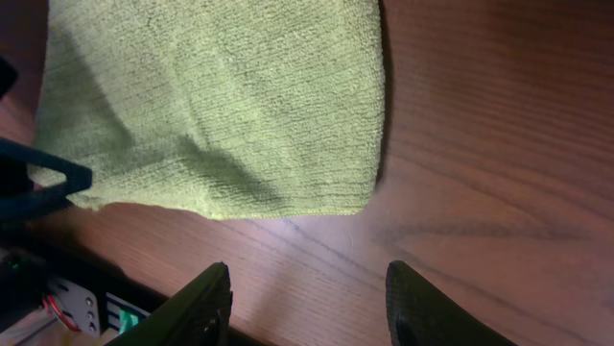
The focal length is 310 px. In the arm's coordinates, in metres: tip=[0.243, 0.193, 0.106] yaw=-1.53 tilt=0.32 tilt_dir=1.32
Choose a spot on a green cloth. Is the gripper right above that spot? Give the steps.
Green cloth: pixel (212, 97)
Where the gripper would land: (358, 171)
Error right in the image ≈ -0.103 m
Error up in the image ≈ 0.041 m
Image right, in the arm's axes = (cos(yaw), sin(yaw)) = (cos(-1.53), sin(-1.53)) = (0.041, -0.999)
Image up, in the arm's axes = (-sin(yaw), cos(yaw)) = (0.999, 0.041)
Move = error right × image right + error up × image up = -0.103 × (0.041, -0.999) + 0.041 × (0.999, 0.041) = (0.037, 0.105) m
New position = tip + move = (0.243, 0.193) + (0.037, 0.105) = (0.280, 0.298) m
Distance to move = √(0.037² + 0.105²) = 0.111 m
Lined up (within 0.02 m)? 0.111 ≥ 0.02, so no
